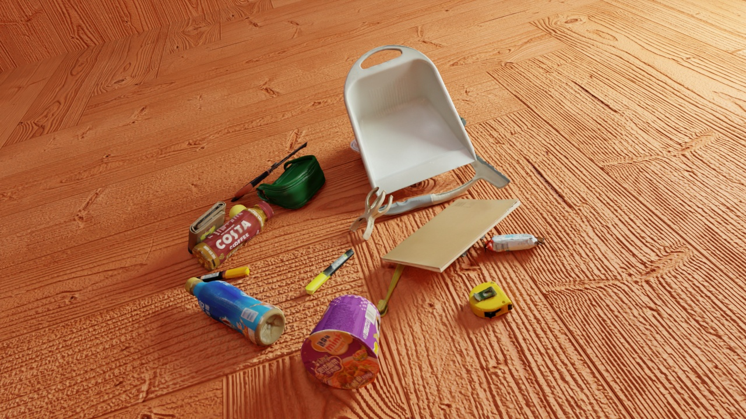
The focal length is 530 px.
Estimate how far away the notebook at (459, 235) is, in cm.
92.1
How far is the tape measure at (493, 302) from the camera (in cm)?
81.9
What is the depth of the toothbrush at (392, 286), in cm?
91.4
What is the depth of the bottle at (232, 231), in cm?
106.5
